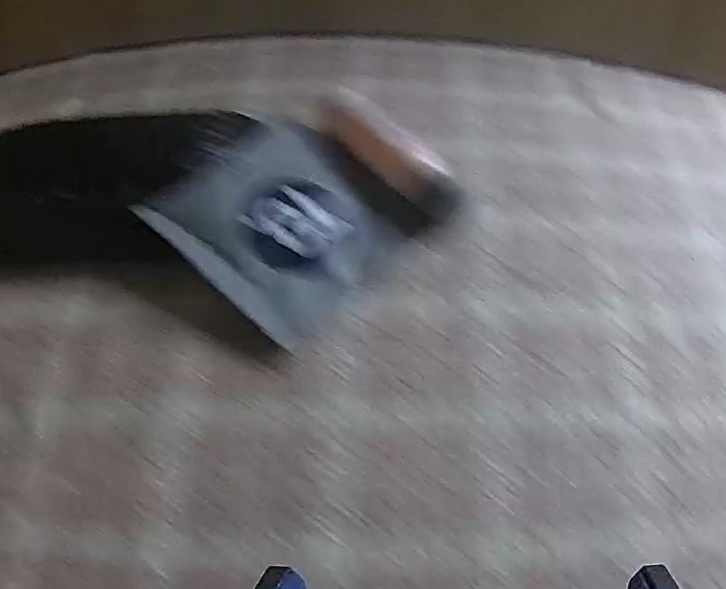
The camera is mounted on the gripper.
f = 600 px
What's the range from the camera to pixel column 88, row 372?
0.180 m.
distance pixel column 722, row 300 and pixel column 144, row 30
0.300 m.
In this image, is pixel column 35, row 464 over 0.3 m away from the camera?
No.
At what distance from the camera does pixel column 307, row 59 appear?
0.277 m.
